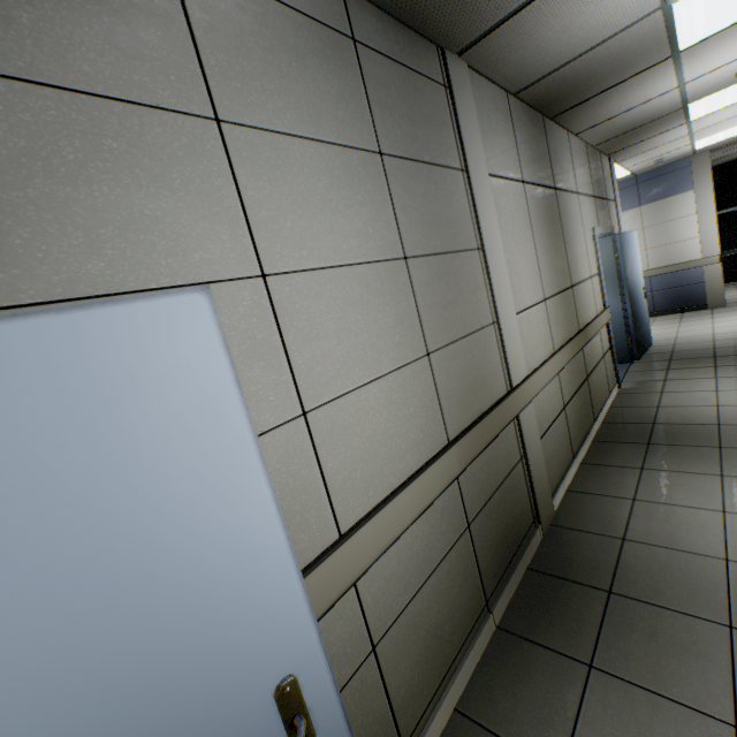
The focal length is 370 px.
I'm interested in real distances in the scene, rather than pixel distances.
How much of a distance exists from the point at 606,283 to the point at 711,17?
3664 millimetres

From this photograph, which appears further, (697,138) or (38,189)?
(697,138)

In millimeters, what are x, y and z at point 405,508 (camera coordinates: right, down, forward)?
(160, 600, 1580)

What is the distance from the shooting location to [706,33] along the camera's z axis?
9.36 ft

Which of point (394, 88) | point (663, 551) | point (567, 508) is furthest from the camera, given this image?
point (567, 508)

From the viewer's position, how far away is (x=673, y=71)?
3383 mm

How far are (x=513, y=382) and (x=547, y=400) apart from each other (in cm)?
76

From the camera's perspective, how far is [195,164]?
1086 millimetres

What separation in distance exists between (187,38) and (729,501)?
389 centimetres

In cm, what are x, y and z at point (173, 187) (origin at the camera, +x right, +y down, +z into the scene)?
(-55, -51, 104)

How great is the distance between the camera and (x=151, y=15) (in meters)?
1.03

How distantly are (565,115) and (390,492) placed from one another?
4241 millimetres

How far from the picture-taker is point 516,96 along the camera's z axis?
3047 mm

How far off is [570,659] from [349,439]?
1638 mm

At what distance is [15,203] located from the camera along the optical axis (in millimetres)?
796

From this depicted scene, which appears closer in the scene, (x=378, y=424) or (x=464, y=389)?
(x=378, y=424)

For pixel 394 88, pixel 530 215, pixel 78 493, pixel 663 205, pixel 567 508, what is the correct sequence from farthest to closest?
pixel 663 205, pixel 530 215, pixel 567 508, pixel 394 88, pixel 78 493

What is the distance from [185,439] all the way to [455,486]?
1.51 m

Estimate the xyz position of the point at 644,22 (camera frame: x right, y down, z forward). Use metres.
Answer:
(1.86, -2.33, 2.48)

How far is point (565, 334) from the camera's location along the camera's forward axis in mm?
3604

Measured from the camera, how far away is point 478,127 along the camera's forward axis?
8.09 ft

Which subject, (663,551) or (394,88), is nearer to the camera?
(394,88)

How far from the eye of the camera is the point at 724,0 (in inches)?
97.4
